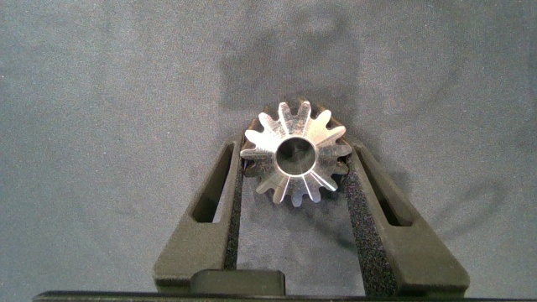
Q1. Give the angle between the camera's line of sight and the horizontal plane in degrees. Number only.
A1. 73

